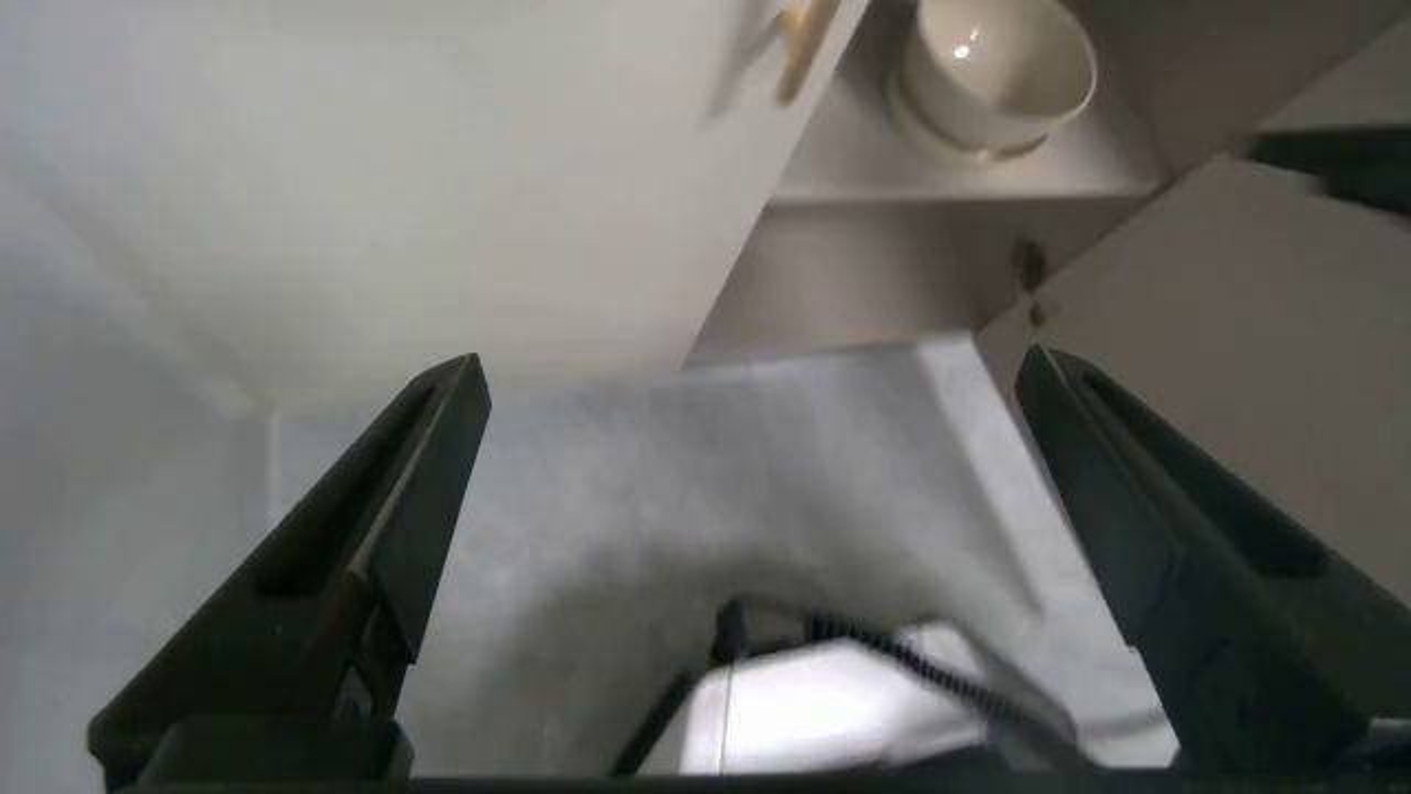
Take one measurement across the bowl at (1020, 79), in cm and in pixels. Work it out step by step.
Actual size ≈ 14.8 cm
Edge pixels: (894, 79), (1096, 79)
Apparent size = 1096 - 894 = 202 px
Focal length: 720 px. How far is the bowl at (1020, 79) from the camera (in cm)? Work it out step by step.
Depth = focal length × actual size / apparent size = 720 × 14.8 / 202 = 52.8 cm
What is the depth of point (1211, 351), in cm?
60.3
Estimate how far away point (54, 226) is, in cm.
36.6
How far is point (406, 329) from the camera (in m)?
0.553
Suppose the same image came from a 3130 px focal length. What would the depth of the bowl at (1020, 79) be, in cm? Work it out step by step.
Depth = focal length × actual size / apparent size = 3130 × 14.8 / 202 = 229.3 cm
